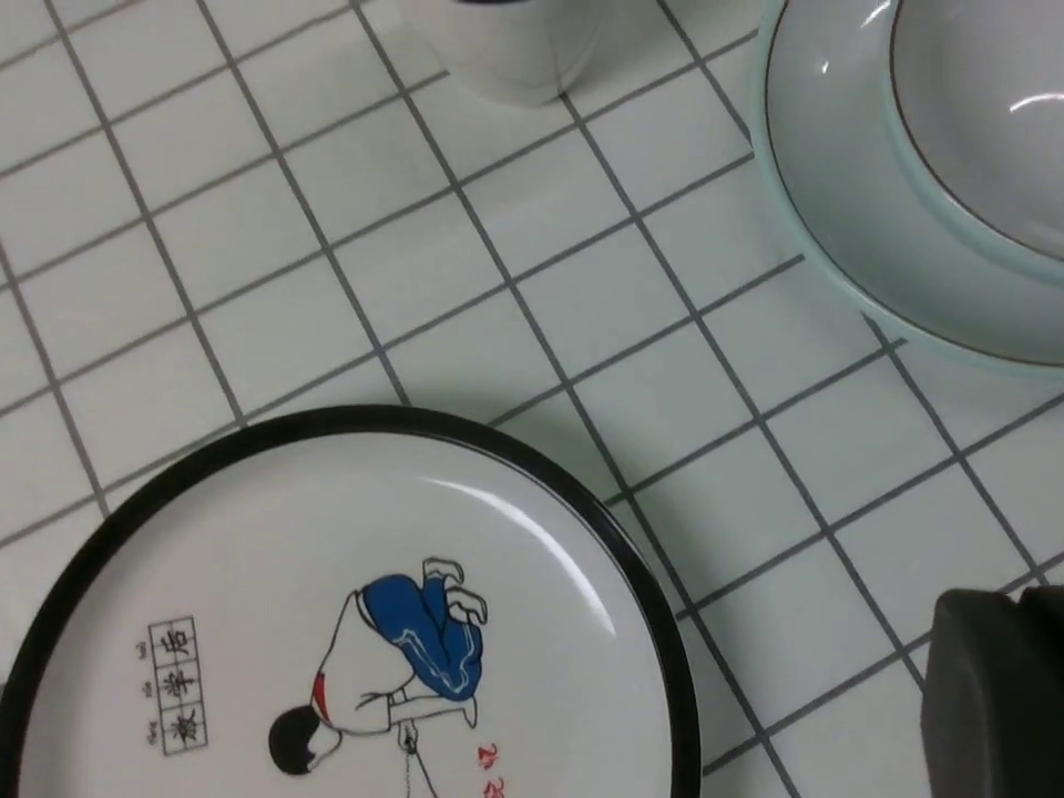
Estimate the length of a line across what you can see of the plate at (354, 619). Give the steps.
True size ≈ 17.0 cm
Edge pixels: (44, 602), (664, 602)
Size in pixels = 664 − 44 = 620 px
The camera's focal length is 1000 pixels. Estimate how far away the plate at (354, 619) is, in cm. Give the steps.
Depth = focal length × true size / size in pixels = 1000 × 17.0 / 620 = 27.4 cm
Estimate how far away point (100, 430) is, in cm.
31.3
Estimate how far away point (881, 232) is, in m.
0.318
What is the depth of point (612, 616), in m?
0.284
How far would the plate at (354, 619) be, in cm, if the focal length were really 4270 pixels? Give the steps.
Depth = focal length × true size / size in pixels = 4270 × 17.0 / 620 = 117.1 cm
